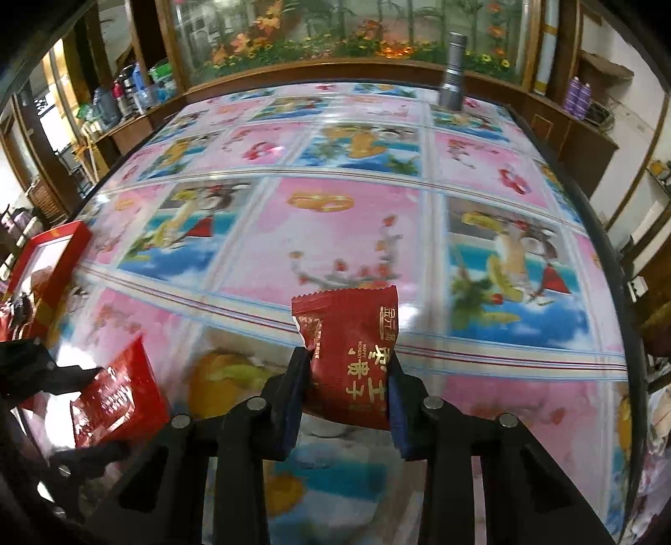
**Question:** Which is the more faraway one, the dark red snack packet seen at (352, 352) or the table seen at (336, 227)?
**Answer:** The farther one is the table.

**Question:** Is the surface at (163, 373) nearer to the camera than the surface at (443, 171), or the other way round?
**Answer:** Going with the surface at (163, 373).

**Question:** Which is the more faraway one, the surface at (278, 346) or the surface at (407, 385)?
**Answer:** The surface at (278, 346), I'd say.

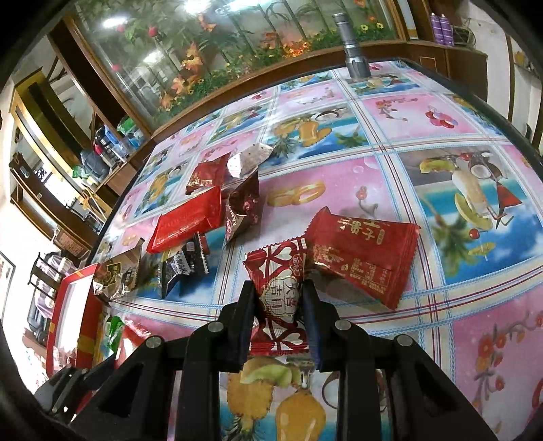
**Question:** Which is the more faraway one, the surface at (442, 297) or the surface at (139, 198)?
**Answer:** The farther one is the surface at (139, 198).

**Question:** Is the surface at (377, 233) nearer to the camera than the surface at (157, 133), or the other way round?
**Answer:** Going with the surface at (377, 233).

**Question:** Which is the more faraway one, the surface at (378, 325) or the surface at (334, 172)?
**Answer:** The surface at (334, 172), I'd say.

